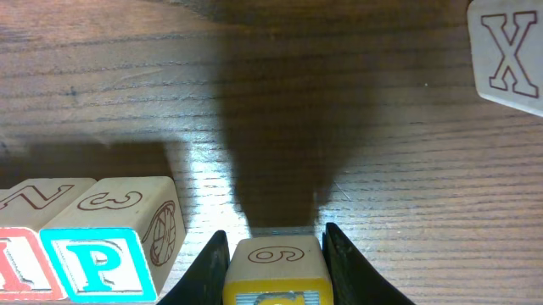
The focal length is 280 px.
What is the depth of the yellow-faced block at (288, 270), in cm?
7.9
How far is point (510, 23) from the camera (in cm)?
6.5
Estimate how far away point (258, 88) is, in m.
0.090
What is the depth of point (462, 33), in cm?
8.1
